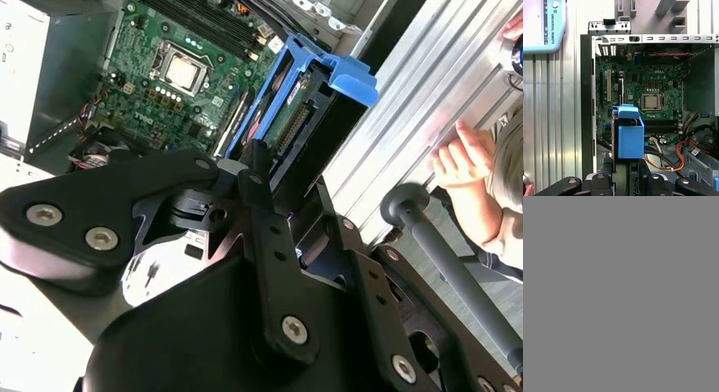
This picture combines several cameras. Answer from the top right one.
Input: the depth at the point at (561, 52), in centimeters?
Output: roughly 47.4 centimeters
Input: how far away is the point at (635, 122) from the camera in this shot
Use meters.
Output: roughly 0.134 meters
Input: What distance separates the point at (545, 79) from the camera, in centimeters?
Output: roughly 46.9 centimeters
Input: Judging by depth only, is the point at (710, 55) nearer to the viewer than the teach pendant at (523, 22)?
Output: yes
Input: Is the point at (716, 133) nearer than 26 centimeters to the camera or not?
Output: no
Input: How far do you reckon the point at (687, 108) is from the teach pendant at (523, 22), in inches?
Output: roughly 19.9 inches
